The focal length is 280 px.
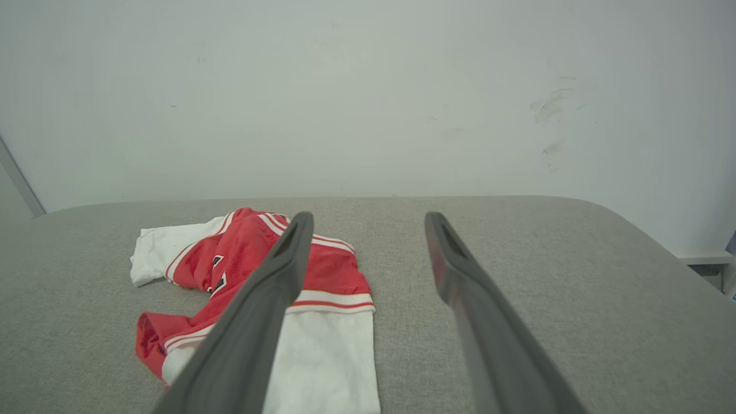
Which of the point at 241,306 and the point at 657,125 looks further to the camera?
the point at 657,125

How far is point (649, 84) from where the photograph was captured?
1.742 ft

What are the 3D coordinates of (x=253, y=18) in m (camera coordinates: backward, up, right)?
(-0.556, 0.371, -0.227)

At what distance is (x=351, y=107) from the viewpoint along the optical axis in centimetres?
61.2

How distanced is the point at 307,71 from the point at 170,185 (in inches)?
19.42

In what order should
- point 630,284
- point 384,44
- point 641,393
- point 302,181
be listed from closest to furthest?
point 641,393
point 630,284
point 384,44
point 302,181

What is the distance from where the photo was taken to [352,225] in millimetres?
391

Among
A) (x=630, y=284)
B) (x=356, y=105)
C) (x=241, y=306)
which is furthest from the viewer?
(x=356, y=105)

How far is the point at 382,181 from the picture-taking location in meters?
0.68

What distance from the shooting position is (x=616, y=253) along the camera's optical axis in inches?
12.40

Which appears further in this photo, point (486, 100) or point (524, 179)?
point (524, 179)

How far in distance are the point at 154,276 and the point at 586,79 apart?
78.4cm

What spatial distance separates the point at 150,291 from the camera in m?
0.30

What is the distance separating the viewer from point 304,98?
61.3 cm

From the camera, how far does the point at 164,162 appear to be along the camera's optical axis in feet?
2.37

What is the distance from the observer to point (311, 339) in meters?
0.20

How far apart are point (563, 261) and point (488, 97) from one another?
39.3cm

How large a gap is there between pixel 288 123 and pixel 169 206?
295mm

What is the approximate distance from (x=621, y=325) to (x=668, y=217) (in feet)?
2.19

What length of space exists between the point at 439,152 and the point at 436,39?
22.5 cm

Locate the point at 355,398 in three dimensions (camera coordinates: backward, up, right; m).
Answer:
(-0.184, -0.130, -0.007)

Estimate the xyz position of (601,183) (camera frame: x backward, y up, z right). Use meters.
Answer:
(-0.628, 0.044, 0.539)

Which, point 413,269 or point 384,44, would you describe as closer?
point 413,269
